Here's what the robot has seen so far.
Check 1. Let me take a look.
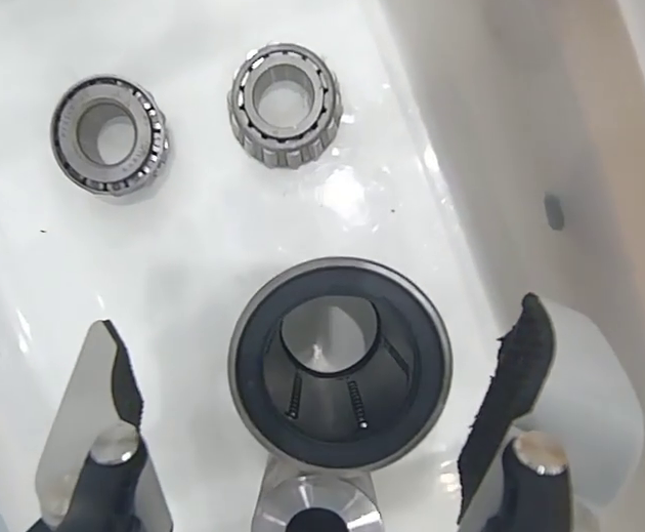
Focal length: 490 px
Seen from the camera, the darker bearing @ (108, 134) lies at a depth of 17 cm.
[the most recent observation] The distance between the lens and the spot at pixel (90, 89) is 16 cm.
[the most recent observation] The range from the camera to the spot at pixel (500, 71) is 13 cm.
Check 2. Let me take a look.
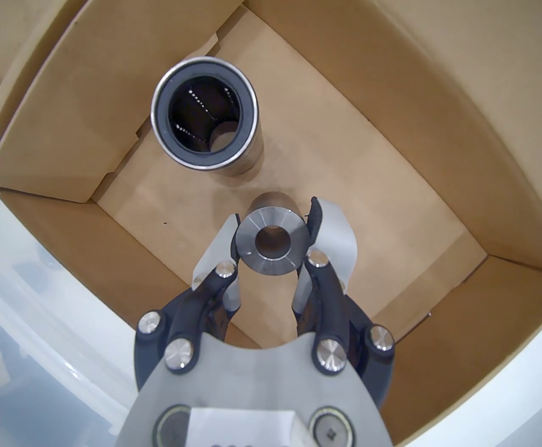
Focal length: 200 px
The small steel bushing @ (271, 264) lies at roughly 11 cm from the camera.
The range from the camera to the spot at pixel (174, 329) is 6 cm.
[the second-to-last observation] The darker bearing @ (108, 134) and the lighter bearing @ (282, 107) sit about 6 cm from each other.
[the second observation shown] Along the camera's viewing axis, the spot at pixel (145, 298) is 14 cm out.
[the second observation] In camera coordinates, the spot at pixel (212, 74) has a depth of 9 cm.
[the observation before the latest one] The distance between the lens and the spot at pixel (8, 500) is 18 cm.
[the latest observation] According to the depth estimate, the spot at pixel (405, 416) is 13 cm from the camera.
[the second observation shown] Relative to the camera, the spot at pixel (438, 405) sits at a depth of 12 cm.
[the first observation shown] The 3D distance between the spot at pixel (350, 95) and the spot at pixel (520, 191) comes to 7 cm.
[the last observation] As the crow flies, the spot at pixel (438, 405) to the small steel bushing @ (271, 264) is 15 cm.
